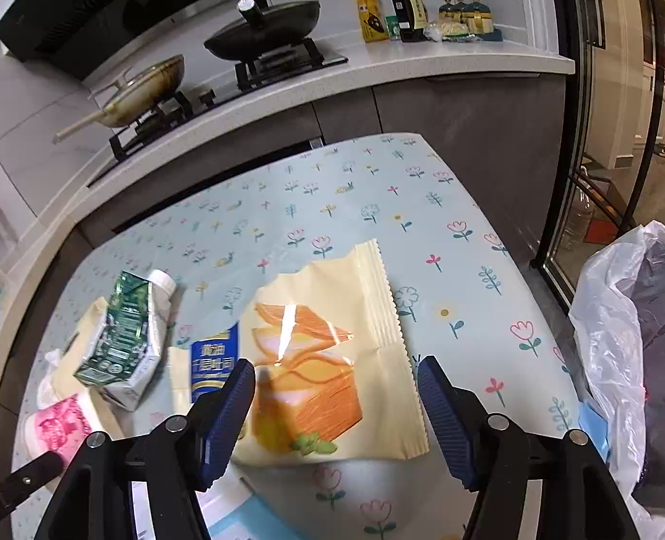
<question>So how far away from us is the surface at x=517, y=144 in this picture? A rough figure will do. Write numbers in words.</question>
<answer>five hundred eighty-seven millimetres</answer>
<question>So how far away from us is the surface at x=449, y=453 in this picture? A rough figure will do. Write numbers in words.</question>
<answer>seventy-two millimetres</answer>
<question>So how far away from us is the surface at x=463, y=332 in this picture? A rough figure will do. Write numbers in words.</question>
<answer>one hundred fifty-nine millimetres</answer>
<question>So how far away from us is the surface at x=425, y=465 in this picture? A rough figure will do. Write numbers in words.</question>
<answer>one hundred seventeen millimetres</answer>
<question>So how far away from us is the surface at x=519, y=339 in this picture? A rough figure will do. Write numbers in words.</question>
<answer>one hundred forty-three millimetres</answer>
<question>So how far away from us is the surface at x=387, y=362 in this picture? A rough figure will do. Write numbers in words.</question>
<answer>one hundred thirty millimetres</answer>
<question>Estimate how far from the lens the surface at x=199, y=364 is. A rough figure will do. Write numbers in words.</question>
<answer>one hundred forty-nine millimetres</answer>
